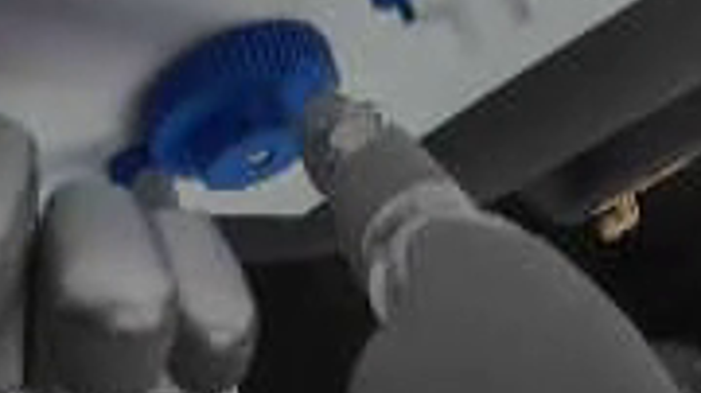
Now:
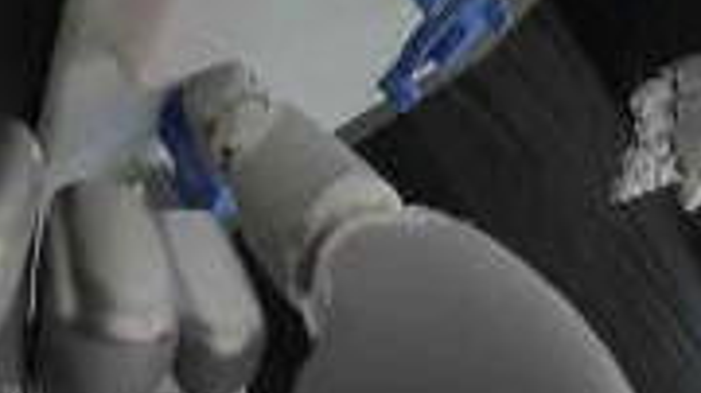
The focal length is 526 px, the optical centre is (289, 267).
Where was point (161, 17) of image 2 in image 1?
moved
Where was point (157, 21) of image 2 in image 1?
moved
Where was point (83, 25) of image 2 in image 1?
moved
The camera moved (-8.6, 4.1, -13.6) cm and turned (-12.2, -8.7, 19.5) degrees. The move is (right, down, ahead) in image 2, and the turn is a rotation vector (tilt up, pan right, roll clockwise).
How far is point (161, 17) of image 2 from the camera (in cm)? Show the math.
In image 1: it moved, so can't triangulate
Depth ≈ 6.5 cm
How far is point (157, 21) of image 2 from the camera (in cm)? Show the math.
In image 1: it moved, so can't triangulate
Depth ≈ 6.6 cm
